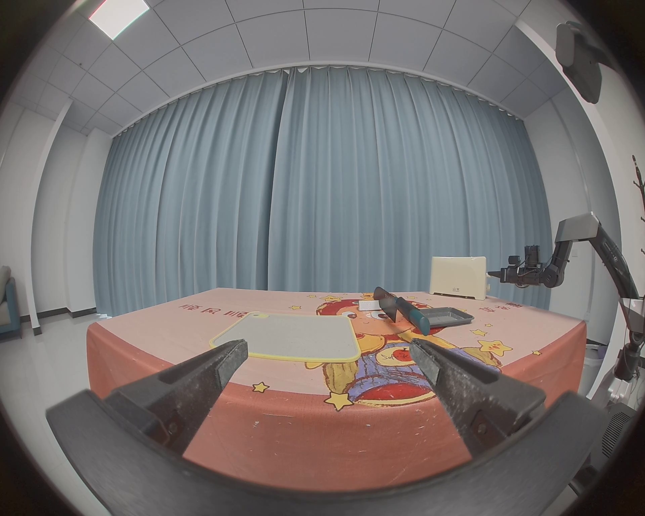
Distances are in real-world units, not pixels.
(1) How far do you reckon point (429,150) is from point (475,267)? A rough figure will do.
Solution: Close to 121 cm.
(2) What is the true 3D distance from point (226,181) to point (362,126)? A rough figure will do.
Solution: Approximately 120 cm.
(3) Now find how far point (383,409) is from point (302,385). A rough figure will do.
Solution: About 9 cm apart.
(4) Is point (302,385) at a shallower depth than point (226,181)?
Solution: yes
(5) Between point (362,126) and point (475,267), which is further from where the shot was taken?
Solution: That would be point (362,126).
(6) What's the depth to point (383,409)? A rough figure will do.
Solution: Somewhere near 14 cm.
